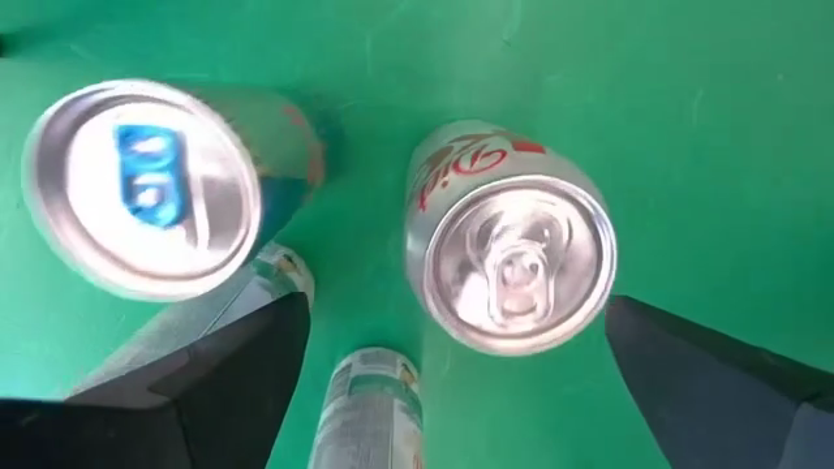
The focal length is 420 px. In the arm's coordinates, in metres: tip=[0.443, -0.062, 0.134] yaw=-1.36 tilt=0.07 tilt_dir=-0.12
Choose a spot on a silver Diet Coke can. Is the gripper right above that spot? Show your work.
Silver Diet Coke can: pixel (511, 242)
Going straight down, the gripper lands at: (448, 265)
Offset right in the image: about 0.021 m
Offset up in the image: about 0.009 m
Image right, in the arm's axes = (cos(yaw), sin(yaw)) = (cos(-1.36), sin(-1.36)) = (0.209, -0.978)
Image up, in the arm's axes = (-sin(yaw), cos(yaw)) = (0.978, 0.209)
Move = offset right * image right + offset up * image up = 0.021 * (0.209, -0.978) + 0.009 * (0.978, 0.209) = (0.013, -0.019) m
Goal = tip + move = (0.443, -0.062) + (0.013, -0.019) = (0.456, -0.081) m
Distance to move = sqrt(0.013^2 + (-0.019)^2) = 0.023 m
Lined up (within 0.02 m)? 0.023 >= 0.02, so no
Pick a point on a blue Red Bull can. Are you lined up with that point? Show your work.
Blue Red Bull can: pixel (175, 171)
Going straight down, the gripper lands at: (448, 265)
Offset right in the image: about -0.066 m
Offset up in the image: about 0.038 m
Image right, in the arm's axes = (cos(yaw), sin(yaw)) = (cos(-1.36), sin(-1.36)) = (0.209, -0.978)
Image up, in the arm's axes = (-sin(yaw), cos(yaw)) = (0.978, 0.209)
Move = offset right * image right + offset up * image up = -0.066 * (0.209, -0.978) + 0.038 * (0.978, 0.209) = (0.023, 0.072) m
Goal = tip + move = (0.443, -0.062) + (0.023, 0.072) = (0.466, 0.010) m
Distance to move = sqrt(0.023^2 + 0.072^2) = 0.076 m
Lined up (within 0.02 m)? 0.076 >= 0.02, so no
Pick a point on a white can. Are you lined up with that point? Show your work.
White can: pixel (369, 435)
Going straight down, the gripper lands at: (448, 265)
Offset right in the image: about -0.033 m
Offset up in the image: about -0.092 m
Image right, in the arm's axes = (cos(yaw), sin(yaw)) = (cos(-1.36), sin(-1.36)) = (0.209, -0.978)
Image up, in the arm's axes = (-sin(yaw), cos(yaw)) = (0.978, 0.209)
Move = offset right * image right + offset up * image up = -0.033 * (0.209, -0.978) + (-0.092) * (0.978, 0.209) = (-0.097, 0.013) m
Goal = tip + move = (0.443, -0.062) + (-0.097, 0.013) = (0.346, -0.049) m
Distance to move = sqrt((-0.097)^2 + 0.013^2) = 0.098 m
Lined up (within 0.02 m)? 0.098 >= 0.02, so no
